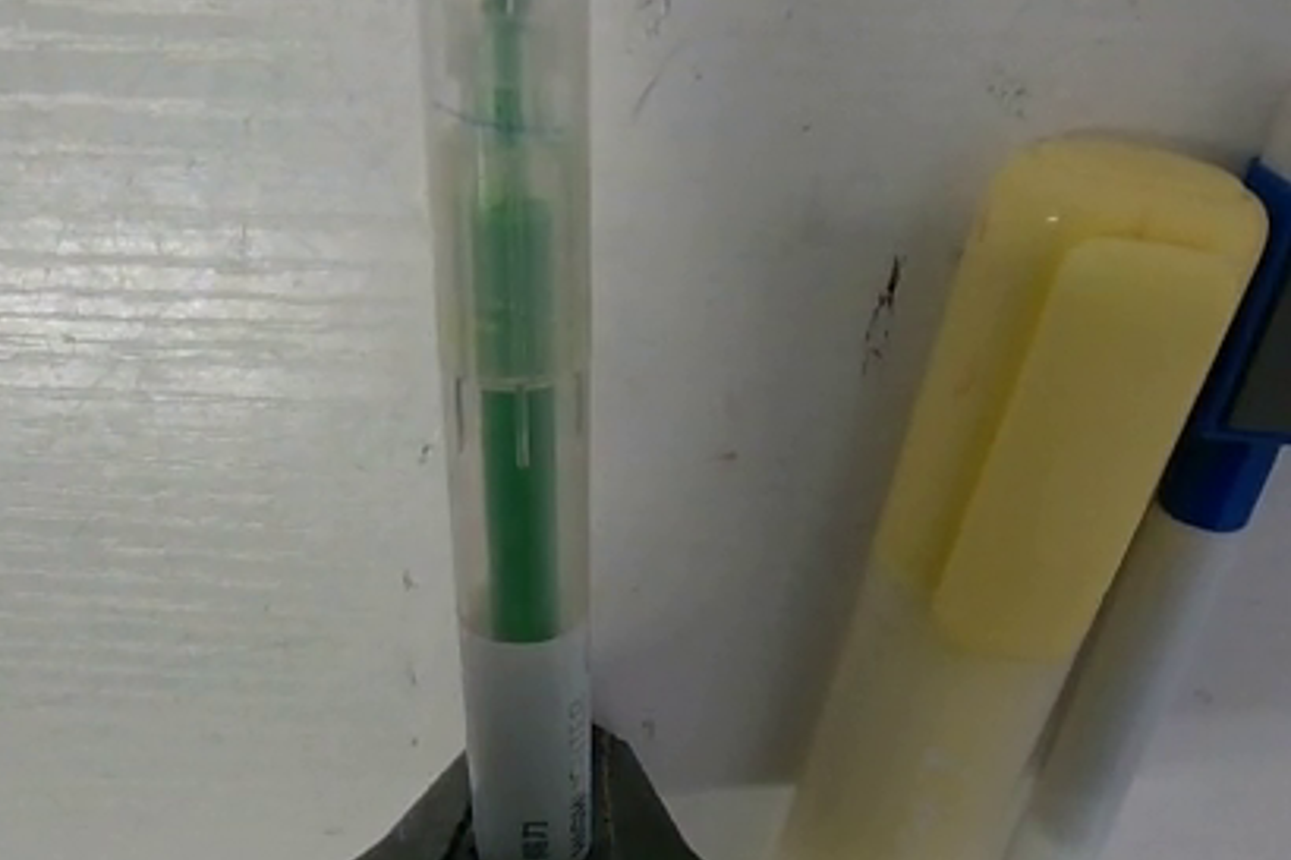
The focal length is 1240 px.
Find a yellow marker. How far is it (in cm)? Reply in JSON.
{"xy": [1116, 250], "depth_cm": 9.9}
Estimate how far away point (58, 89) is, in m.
0.105
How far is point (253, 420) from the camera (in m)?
0.123
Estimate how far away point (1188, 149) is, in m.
0.108
